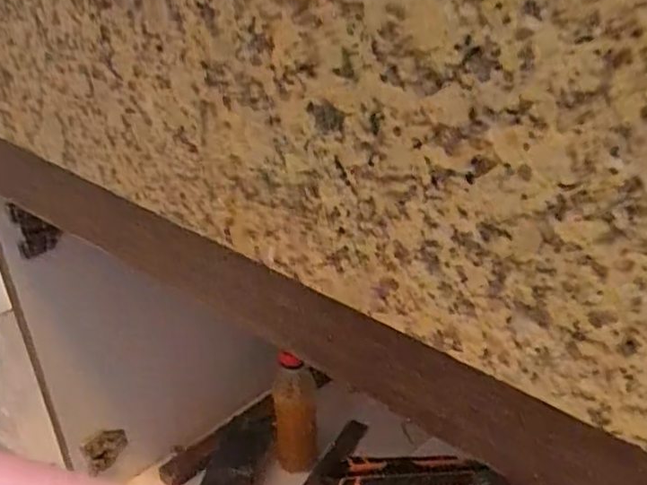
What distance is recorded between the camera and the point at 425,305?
0.657 ft

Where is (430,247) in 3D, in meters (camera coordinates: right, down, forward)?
(0.032, 0.002, 0.190)

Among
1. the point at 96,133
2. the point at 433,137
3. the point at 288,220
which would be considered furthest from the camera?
the point at 96,133

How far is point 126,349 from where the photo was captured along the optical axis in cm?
96.3

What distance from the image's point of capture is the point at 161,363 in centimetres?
97.2

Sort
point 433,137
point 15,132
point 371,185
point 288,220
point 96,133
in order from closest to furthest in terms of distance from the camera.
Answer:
point 433,137 → point 371,185 → point 288,220 → point 96,133 → point 15,132

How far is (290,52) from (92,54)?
125mm

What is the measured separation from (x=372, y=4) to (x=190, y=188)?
0.128 m

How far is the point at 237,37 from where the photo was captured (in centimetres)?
21.8

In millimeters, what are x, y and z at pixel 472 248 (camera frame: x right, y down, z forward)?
(42, 2, 179)

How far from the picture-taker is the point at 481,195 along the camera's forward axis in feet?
0.560

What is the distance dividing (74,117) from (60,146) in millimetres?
32

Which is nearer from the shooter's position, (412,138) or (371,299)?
(412,138)

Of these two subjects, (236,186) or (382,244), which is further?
(236,186)

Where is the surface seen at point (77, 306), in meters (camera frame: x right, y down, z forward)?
(-0.340, 0.089, 0.899)

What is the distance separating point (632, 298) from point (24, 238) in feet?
1.859

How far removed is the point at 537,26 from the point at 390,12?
0.041 m

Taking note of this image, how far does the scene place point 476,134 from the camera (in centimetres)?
16.5

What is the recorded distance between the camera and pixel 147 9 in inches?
9.64

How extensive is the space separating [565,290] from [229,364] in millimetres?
837

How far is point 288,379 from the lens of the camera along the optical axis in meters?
0.714

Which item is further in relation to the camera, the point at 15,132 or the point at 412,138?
the point at 15,132

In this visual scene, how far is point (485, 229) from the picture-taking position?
17.4 centimetres
